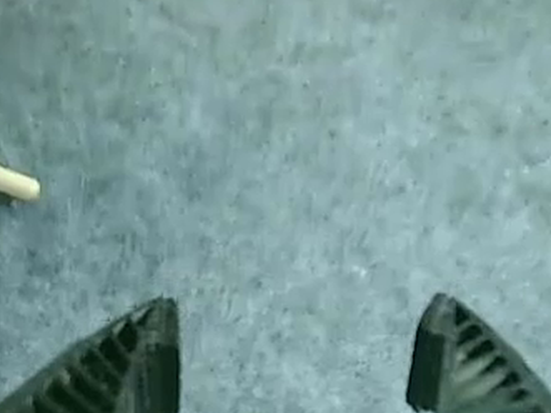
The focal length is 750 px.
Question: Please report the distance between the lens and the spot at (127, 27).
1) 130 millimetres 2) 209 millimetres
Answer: 2

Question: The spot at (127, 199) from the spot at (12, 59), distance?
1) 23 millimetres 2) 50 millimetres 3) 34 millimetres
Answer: 2

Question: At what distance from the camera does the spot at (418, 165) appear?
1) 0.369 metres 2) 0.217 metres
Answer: 2

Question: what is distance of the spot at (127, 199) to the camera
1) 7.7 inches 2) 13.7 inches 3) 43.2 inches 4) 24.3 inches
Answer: 1

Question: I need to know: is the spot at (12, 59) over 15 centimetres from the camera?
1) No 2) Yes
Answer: 2

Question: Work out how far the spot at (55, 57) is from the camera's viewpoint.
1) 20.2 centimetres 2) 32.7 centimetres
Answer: 1

